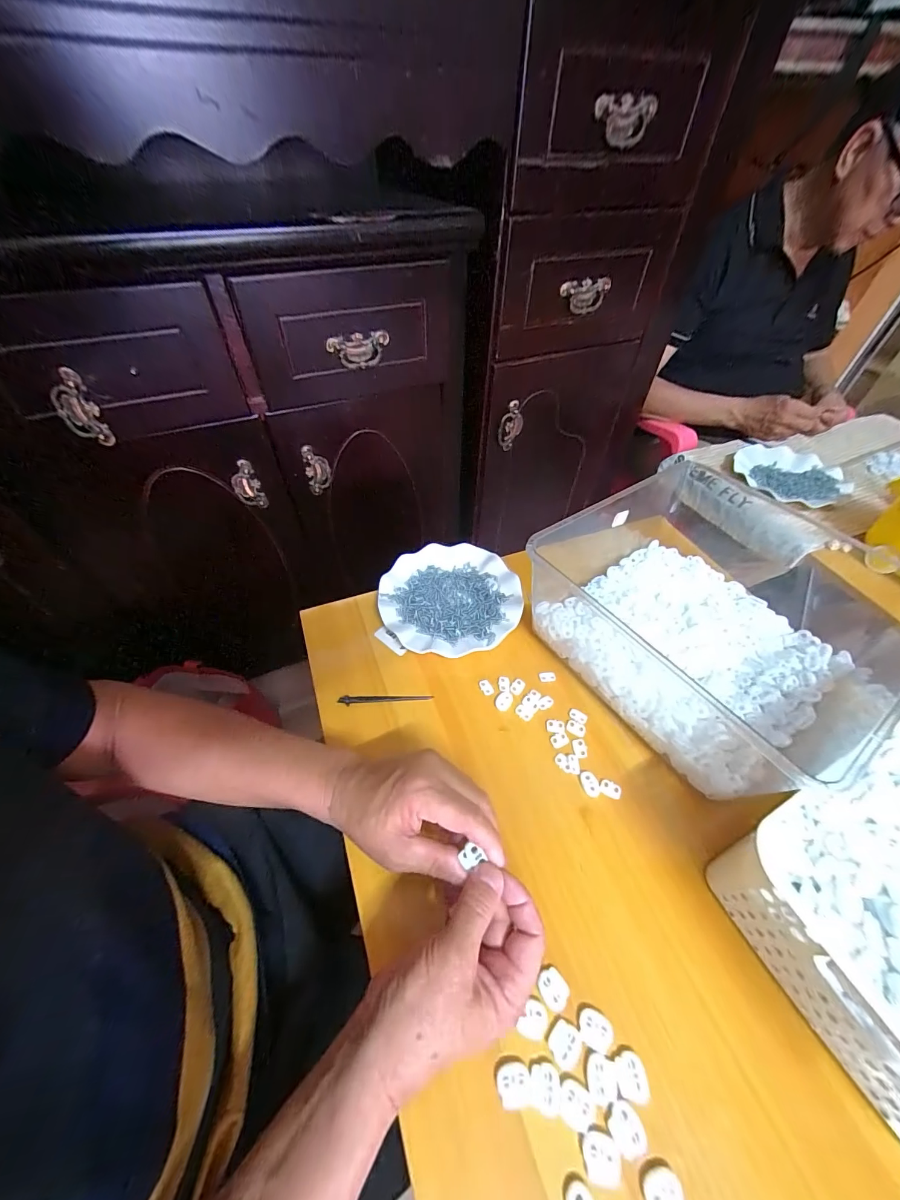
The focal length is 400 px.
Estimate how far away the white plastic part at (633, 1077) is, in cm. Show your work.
Edge pixels: (623, 1048), (639, 1106)
Actual span ≈ 4.0 cm
Span in pixels = √((639 − 623)² + (1106 − 1048)²) = 60 px
Distance from the camera = focal length × actual span / span in pixels = 400 × 4.0 / 60 = 26.7 cm
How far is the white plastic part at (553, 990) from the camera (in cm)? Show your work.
Edge pixels: (541, 971), (565, 1008)
Actual span ≈ 3.3 cm
Span in pixels = √((565 − 541)² + (1008 − 971)²) = 44 px
Distance from the camera = focal length × actual span / span in pixels = 400 × 3.3 / 44 = 30.0 cm
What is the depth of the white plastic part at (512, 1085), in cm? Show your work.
Edge pixels: (512, 1058), (513, 1112)
Actual span ≈ 3.5 cm
Span in pixels = √((513 − 512)² + (1112 − 1058)²) = 54 px
Distance from the camera = focal length × actual span / span in pixels = 400 × 3.5 / 54 = 25.9 cm
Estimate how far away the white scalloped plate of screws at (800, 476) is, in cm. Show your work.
Edge pixels: (732, 456), (849, 495)
Actual span ≈ 22.2 cm
Span in pixels = √((849 − 732)² + (495 − 456)²) = 123 px
Distance from the camera = focal length × actual span / span in pixels = 400 × 22.2 / 123 = 72.2 cm
